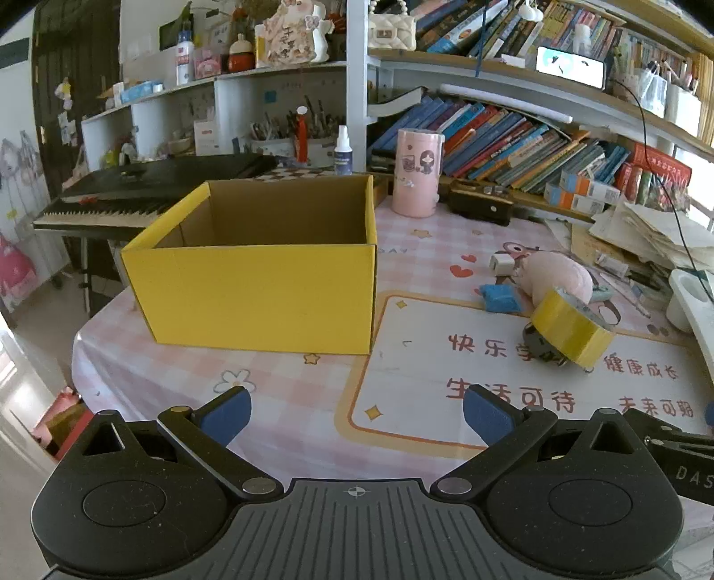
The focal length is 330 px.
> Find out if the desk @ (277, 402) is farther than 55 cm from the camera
no
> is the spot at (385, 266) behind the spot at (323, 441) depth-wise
yes
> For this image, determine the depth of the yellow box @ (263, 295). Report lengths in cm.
about 27.7 cm
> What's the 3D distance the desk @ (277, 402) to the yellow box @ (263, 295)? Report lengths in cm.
about 9.3 cm
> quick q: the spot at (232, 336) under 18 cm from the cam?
no
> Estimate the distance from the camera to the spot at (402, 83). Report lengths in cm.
about 77.6 cm
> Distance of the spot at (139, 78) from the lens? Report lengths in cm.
about 91.9 cm
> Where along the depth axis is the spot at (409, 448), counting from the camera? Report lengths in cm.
about 24.2 cm
